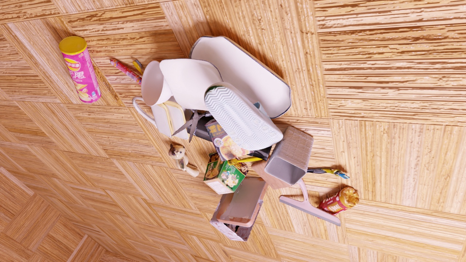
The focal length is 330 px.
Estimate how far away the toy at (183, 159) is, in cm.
118.9
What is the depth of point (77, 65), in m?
0.96
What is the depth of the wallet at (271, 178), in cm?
103.7
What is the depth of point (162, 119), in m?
0.96
